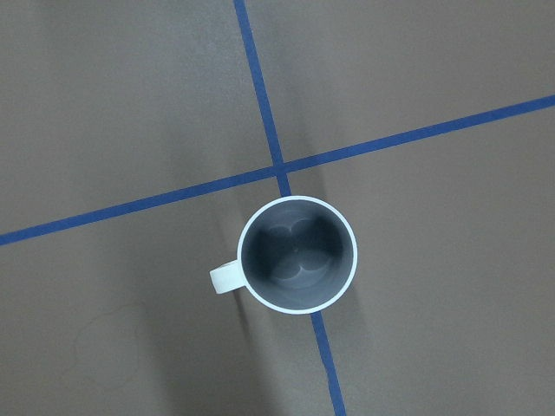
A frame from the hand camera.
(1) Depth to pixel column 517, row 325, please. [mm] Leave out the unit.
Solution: 369
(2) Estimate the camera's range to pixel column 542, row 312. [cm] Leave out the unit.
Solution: 36.9
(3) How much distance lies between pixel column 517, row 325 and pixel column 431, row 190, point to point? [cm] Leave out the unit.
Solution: 14.7
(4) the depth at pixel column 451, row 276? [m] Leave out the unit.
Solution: 0.373
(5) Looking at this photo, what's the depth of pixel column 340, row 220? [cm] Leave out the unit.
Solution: 28.4
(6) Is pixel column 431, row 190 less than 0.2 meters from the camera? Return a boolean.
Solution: false
